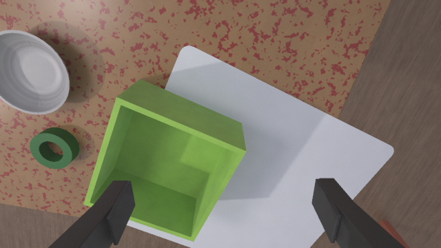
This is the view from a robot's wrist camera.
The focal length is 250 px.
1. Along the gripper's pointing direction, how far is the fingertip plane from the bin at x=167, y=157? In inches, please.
7.5 in.
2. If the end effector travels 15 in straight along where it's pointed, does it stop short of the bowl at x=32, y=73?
Nope
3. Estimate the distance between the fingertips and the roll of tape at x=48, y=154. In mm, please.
It's 319 mm.
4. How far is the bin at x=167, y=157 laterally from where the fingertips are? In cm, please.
7.8 cm left, more or less.
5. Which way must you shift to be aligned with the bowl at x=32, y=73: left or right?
Left, that's it.
